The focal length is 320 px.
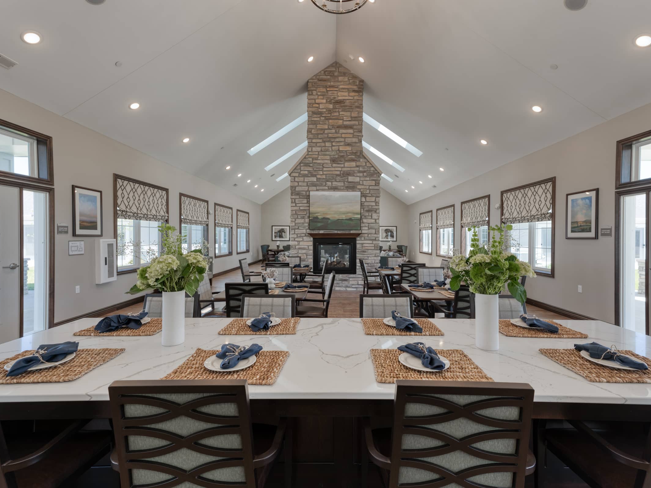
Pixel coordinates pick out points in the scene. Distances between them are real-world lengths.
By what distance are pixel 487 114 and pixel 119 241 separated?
6.72 m

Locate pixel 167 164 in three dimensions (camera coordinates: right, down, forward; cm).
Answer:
(-351, -177, 729)

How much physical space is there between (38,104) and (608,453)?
232 inches

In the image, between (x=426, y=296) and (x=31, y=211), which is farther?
(x=31, y=211)

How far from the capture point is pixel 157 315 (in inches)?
89.6

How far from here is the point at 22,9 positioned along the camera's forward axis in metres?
3.02

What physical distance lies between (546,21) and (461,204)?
5991mm

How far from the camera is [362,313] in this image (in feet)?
7.48

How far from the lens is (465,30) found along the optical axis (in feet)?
13.5

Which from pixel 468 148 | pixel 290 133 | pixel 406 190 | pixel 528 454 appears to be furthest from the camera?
pixel 406 190

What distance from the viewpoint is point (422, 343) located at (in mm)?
1402

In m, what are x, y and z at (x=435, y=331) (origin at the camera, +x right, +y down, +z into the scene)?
(0.61, 0.49, 1.76)

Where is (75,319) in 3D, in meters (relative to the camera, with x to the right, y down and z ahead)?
(-3.52, 1.06, 4.66)

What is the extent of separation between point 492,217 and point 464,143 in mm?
1828

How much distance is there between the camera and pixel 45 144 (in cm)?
421

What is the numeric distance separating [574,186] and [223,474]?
5771 mm

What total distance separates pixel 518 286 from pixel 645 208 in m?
3.67

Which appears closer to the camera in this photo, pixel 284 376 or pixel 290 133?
pixel 284 376

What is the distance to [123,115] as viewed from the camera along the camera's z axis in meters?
5.00

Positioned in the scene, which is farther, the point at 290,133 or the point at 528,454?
the point at 290,133

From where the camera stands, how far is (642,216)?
370cm

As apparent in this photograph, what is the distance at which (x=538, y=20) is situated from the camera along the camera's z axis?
11.0ft

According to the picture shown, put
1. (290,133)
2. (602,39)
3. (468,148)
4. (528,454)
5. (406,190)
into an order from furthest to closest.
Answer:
1. (406,190)
2. (290,133)
3. (468,148)
4. (602,39)
5. (528,454)
